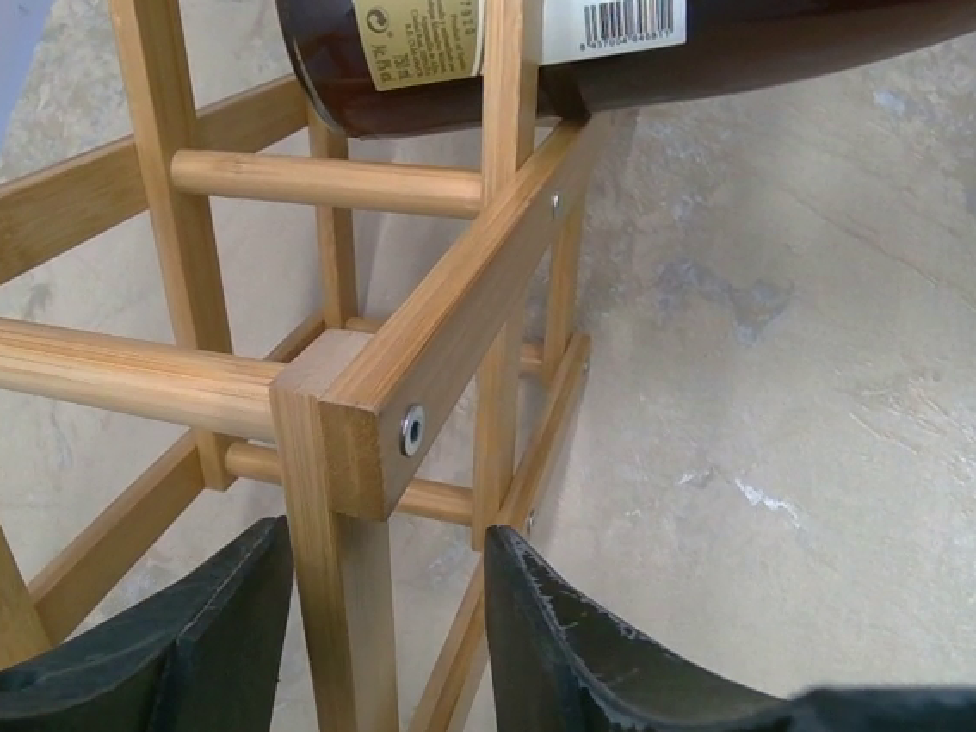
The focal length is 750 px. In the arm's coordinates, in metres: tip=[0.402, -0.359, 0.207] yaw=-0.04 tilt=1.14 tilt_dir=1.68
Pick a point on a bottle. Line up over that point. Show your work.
Bottle: at (381, 52)
Spot straight below the gripper: (387, 539)
Gap right in the image ≈ -0.008 m
Gap up in the image ≈ 0.128 m
Image right, in the arm's axes = (cos(yaw), sin(yaw)) = (cos(-0.04), sin(-0.04)) = (0.999, -0.040)
Image up, in the arm's axes = (-sin(yaw), cos(yaw)) = (0.040, 0.999)
Move = gap right × image right + gap up × image up = -0.008 × (0.999, -0.040) + 0.128 × (0.040, 0.999) = (-0.003, 0.128) m
New position = tip + move = (0.402, -0.359) + (-0.003, 0.128) = (0.399, -0.231) m
Length of the move = √((-0.003)² + 0.128²) = 0.128 m
Already lined up (within 0.02 m)? 0.128 ≥ 0.02, so no
